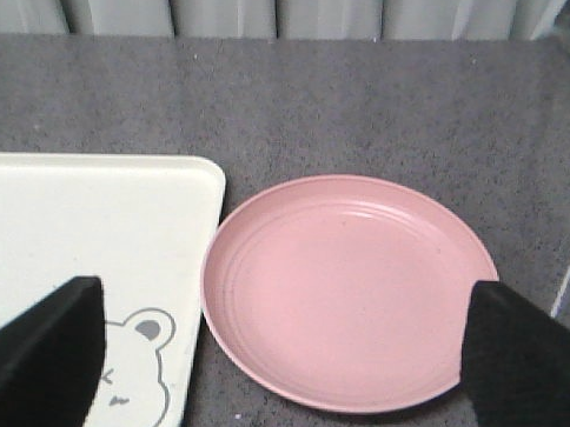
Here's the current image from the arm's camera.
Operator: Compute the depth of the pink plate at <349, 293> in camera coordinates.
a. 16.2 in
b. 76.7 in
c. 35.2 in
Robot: a
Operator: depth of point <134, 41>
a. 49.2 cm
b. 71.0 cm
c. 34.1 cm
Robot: b
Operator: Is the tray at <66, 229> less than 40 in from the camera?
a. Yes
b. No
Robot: a
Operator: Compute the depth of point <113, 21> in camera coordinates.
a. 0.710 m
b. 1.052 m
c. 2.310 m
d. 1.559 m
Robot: a
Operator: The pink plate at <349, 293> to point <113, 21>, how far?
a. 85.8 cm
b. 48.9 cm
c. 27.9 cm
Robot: b
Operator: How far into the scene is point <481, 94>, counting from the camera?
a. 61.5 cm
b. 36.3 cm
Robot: a
